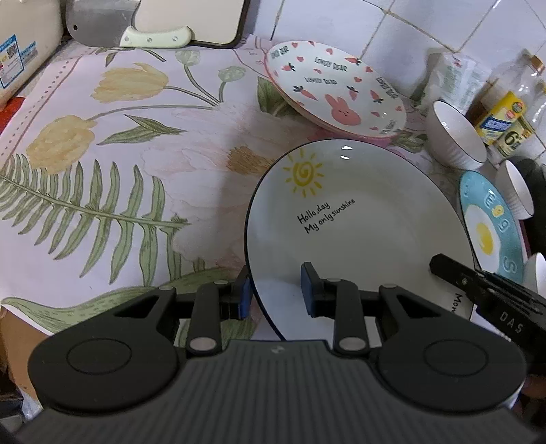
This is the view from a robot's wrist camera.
**Question:** How far into the scene is the sun drawing at pixel (x=303, y=173), counting from the camera?
(a) 0.032 meters
(b) 0.059 meters
(c) 0.191 meters
(d) 0.106 meters
**Answer:** (c) 0.191 meters

**Question:** Calculate the distance from the cleaver at pixel (x=129, y=27) to the sun drawing at pixel (x=303, y=173).
(a) 0.344 meters
(b) 0.079 meters
(c) 0.165 meters
**Answer:** (a) 0.344 meters

**Question:** I want the one farther from the camera, the flowered cloth at pixel (x=119, y=153) or the cleaver at pixel (x=129, y=27).
(a) the flowered cloth
(b) the cleaver
**Answer:** (b) the cleaver

**Question:** Depth estimate for the surface at (x=244, y=110), please.
(a) 0.266 meters
(b) 1.398 meters
(c) 0.462 meters
(d) 0.804 meters
**Answer:** (a) 0.266 meters

**Question:** distance between the flowered cloth at pixel (x=119, y=153) and the pink rabbit plate at pixel (x=336, y=99)?
(a) 0.268 meters
(b) 0.410 meters
**Answer:** (a) 0.268 meters

**Question:** i need the depth for the pink rabbit plate at pixel (x=336, y=99)
(a) 0.310 meters
(b) 1.289 meters
(c) 0.632 meters
**Answer:** (a) 0.310 meters

**Question:** I need the depth offset of the surface at (x=374, y=114) relative to the surface at (x=172, y=117), please.
(a) 0.079 meters
(b) 0.139 meters
**Answer:** (a) 0.079 meters

**Question:** Camera-to-surface at (x=236, y=173) range?
(a) 0.051 meters
(b) 0.227 meters
(c) 0.138 meters
(d) 0.083 meters
**Answer:** (b) 0.227 meters

